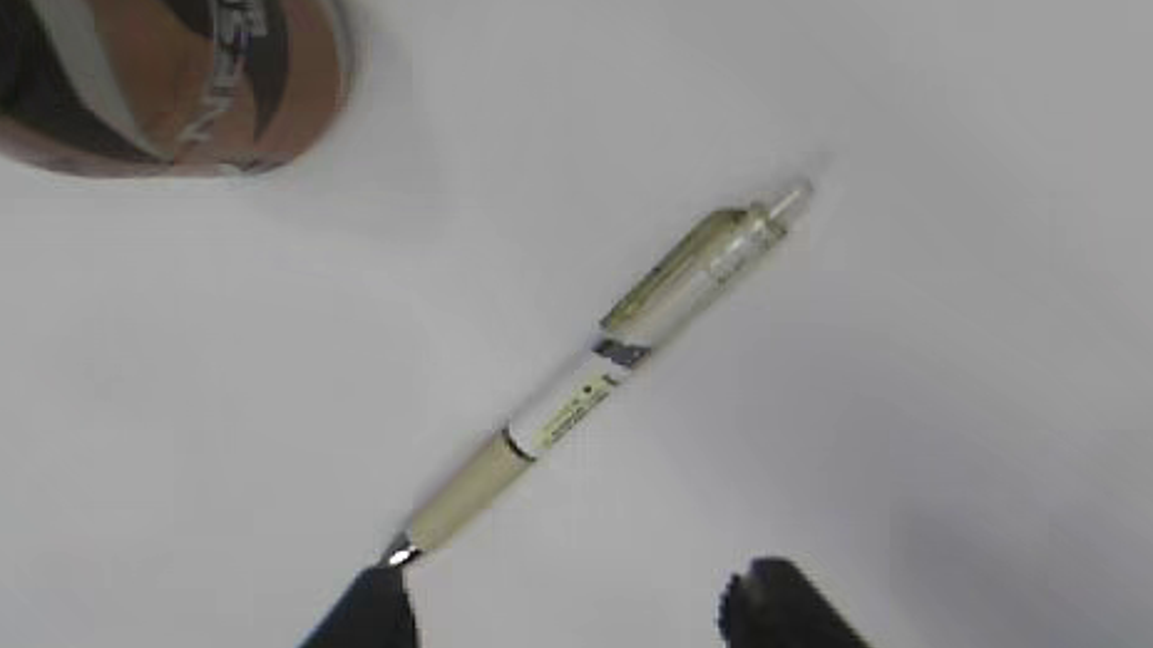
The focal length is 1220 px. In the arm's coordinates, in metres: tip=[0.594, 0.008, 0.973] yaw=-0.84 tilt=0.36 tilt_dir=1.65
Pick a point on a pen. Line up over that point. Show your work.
Pen: pixel (729, 242)
Where the gripper would land: (767, 296)
Gap right in the picture ≈ -0.008 m
Gap up in the picture ≈ 0.014 m
Picture right, in the arm's axes = (cos(yaw), sin(yaw)) = (cos(-0.84), sin(-0.84)) = (0.667, -0.745)
Picture up, in the arm's axes = (-sin(yaw), cos(yaw)) = (0.745, 0.667)
Move = gap right × picture right + gap up × picture up = -0.008 × (0.667, -0.745) + 0.014 × (0.745, 0.667) = (0.005, 0.015) m
New position = tip + move = (0.594, 0.008) + (0.005, 0.015) = (0.599, 0.023) m
Distance to move = √(0.005² + 0.015²) = 0.016 m
Lined up before moving (within 0.02 m)? 0.016 < 0.02, so yes
